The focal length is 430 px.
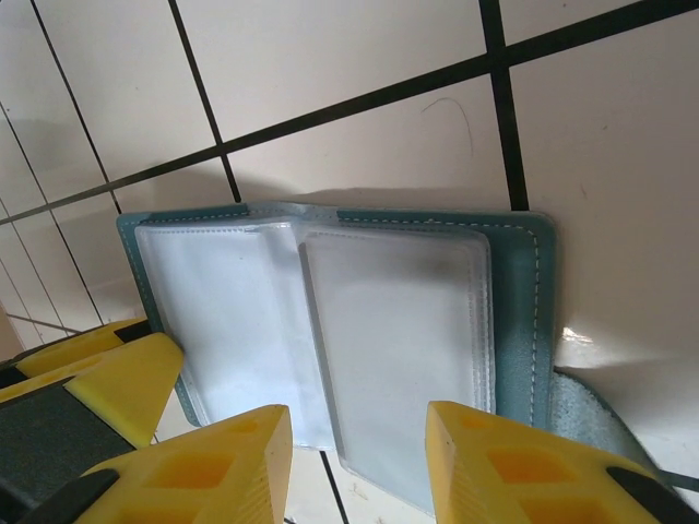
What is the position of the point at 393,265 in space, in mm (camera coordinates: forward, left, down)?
(110, -11, 0)

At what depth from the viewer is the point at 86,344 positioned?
0.184 metres

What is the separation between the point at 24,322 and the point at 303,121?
49.1 cm

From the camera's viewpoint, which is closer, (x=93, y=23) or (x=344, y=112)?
(x=344, y=112)

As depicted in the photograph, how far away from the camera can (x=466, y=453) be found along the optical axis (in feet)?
0.220

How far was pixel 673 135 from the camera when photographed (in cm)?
7.6

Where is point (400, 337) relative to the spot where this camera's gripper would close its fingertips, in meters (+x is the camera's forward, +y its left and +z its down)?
(0.025, -0.012, -0.015)

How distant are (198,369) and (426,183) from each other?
0.400 ft

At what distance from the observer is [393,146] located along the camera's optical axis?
0.362 feet

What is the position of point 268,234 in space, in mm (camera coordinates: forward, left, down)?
(133, 25, -10)

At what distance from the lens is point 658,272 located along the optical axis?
8.5cm

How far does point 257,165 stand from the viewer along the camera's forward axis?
144 millimetres

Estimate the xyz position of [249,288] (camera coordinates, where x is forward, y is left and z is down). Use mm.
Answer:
(145, 33, 7)

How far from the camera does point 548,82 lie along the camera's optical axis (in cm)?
8.4

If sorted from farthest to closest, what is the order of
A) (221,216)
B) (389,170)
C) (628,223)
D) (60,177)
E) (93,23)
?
(60,177) > (93,23) > (221,216) > (389,170) > (628,223)

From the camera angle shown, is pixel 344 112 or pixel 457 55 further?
pixel 344 112

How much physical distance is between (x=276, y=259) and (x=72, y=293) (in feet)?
0.860

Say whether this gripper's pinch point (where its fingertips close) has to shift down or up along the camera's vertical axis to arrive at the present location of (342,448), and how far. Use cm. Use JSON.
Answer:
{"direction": "down", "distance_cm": 3.1}

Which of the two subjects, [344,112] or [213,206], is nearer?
[344,112]

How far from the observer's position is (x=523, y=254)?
9.5cm

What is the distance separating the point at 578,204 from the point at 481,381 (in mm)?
48

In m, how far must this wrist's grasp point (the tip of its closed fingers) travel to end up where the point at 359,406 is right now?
0.049

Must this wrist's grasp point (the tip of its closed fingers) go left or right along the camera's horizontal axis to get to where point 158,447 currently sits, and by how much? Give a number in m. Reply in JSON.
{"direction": "left", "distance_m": 0.033}

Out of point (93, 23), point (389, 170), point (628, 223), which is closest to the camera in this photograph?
point (628, 223)

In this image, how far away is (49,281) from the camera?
1.128 ft

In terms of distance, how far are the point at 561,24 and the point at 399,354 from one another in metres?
0.085

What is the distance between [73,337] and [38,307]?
263 millimetres
